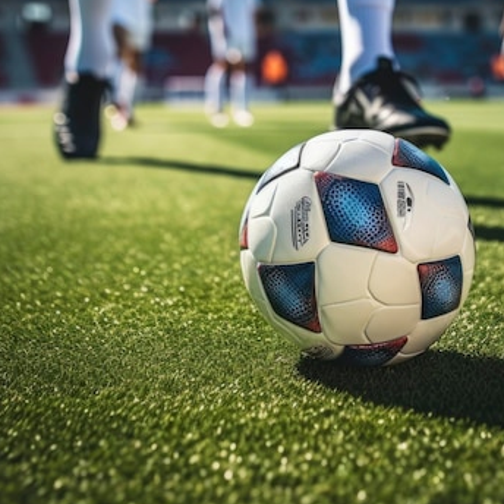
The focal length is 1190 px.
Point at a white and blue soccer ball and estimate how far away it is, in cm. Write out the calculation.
Pixel: (358, 246)
Edge pixels: (273, 164), (443, 331)
Apparent span = √((443 - 273)² + (331 - 164)²) = 238 px
Actual span ≈ 21.8 cm
Depth = focal length · actual span / apparent span = 1190 · 21.8 / 238 = 109.0 cm
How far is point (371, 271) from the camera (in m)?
1.07
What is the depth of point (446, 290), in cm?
109.0
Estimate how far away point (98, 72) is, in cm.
192.0
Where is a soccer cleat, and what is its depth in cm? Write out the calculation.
Pixel: (390, 107)
Edge pixels: (349, 90), (450, 132)
Apparent span = √((450 - 349)² + (132 - 90)²) = 109 px
Actual span ≈ 13.5 cm
Depth = focal length · actual span / apparent span = 1190 · 13.5 / 109 = 147.4 cm
